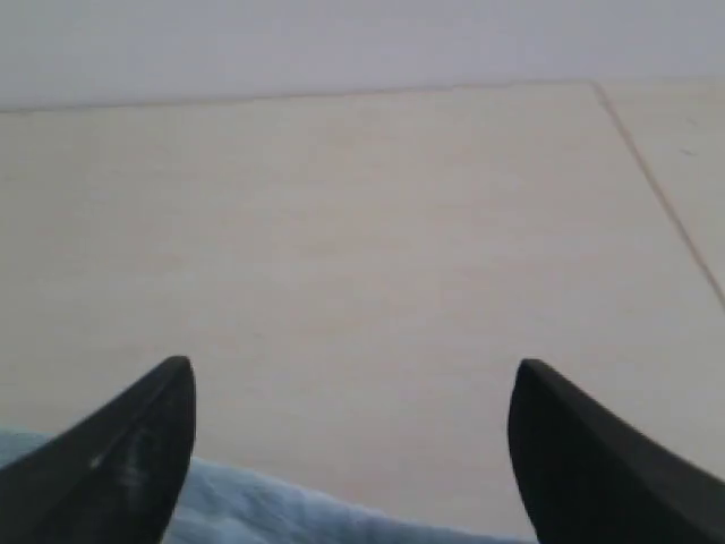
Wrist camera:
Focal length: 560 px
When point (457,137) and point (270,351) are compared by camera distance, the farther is point (457,137).
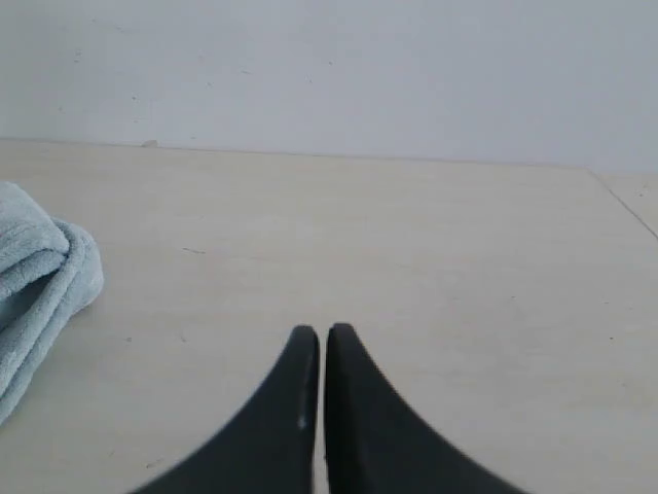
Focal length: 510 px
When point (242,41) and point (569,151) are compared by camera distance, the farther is point (569,151).
